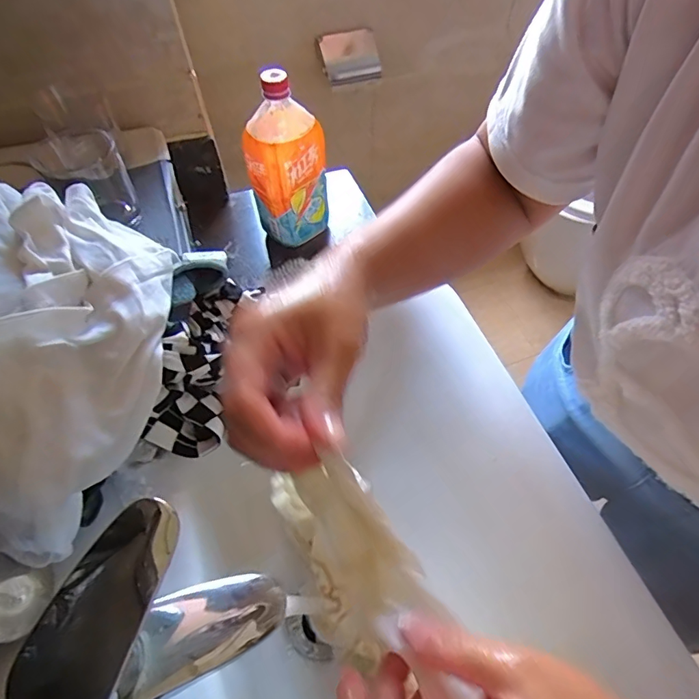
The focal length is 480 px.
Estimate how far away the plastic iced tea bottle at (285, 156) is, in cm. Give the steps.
Edge pixels: (267, 66), (303, 245)
Actual span ≈ 23.8 cm
Span in pixels = sqrt((303 - 267)^2 + (245 - 66)^2) = 183 px
Depth = focal length * actual span / span in pixels = 480 * 23.8 / 183 = 62.4 cm
